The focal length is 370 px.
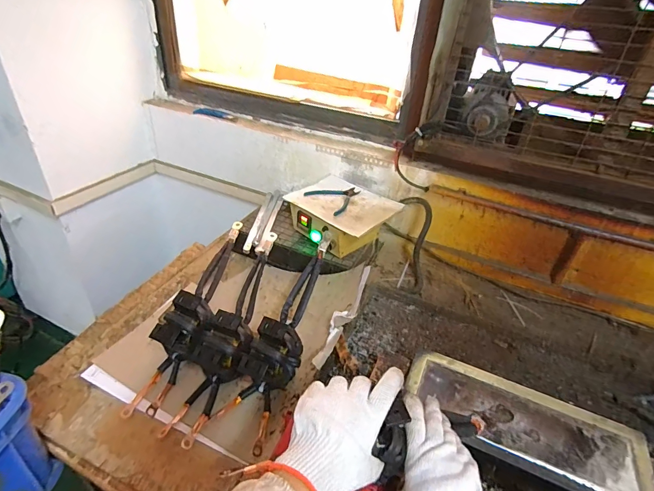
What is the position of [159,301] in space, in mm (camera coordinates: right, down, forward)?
(-371, 124, 824)

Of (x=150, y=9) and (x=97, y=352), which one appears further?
(x=150, y=9)

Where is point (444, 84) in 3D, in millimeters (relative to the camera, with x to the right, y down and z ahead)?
(263, -362, 831)

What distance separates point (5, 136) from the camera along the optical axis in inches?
39.58

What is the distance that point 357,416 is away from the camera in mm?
382

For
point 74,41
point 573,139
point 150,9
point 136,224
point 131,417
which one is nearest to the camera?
point 131,417

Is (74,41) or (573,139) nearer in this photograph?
(573,139)

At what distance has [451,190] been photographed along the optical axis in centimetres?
92.7

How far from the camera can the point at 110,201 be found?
1.285 meters

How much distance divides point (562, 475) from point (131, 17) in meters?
1.445

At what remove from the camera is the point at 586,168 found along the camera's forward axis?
795 mm

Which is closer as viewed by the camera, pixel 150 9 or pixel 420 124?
pixel 420 124

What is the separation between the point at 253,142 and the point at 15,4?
0.615m

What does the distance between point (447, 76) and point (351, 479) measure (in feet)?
2.619

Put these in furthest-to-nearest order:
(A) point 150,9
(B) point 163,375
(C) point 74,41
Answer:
(A) point 150,9
(C) point 74,41
(B) point 163,375

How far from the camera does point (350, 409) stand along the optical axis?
0.387 m

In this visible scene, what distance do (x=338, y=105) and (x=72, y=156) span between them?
2.581 feet

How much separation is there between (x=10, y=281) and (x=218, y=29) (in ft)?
3.946

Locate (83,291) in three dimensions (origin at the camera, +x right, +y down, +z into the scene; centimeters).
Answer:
(-91.8, 17.5, 139.9)

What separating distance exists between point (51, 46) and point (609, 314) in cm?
152.1

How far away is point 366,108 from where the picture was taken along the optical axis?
1.007 metres

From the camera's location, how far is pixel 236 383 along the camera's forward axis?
0.691 metres

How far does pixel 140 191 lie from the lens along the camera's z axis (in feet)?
4.401
